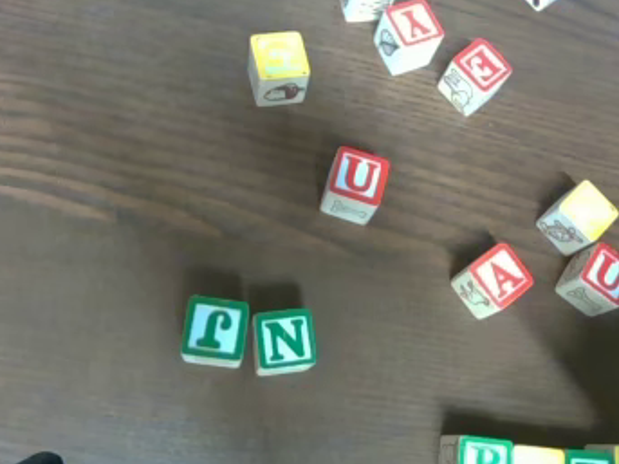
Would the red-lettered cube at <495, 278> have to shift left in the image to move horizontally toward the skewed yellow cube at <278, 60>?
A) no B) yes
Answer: B
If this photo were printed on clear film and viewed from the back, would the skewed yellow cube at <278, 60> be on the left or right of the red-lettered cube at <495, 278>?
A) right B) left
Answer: A
